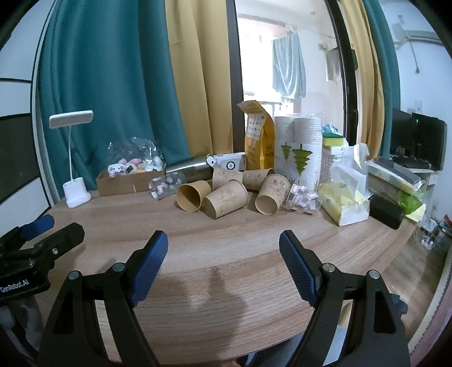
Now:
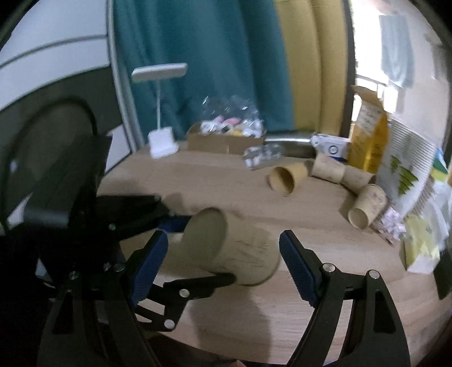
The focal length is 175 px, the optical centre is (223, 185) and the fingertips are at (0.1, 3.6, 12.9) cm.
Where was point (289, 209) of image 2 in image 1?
[200, 220]
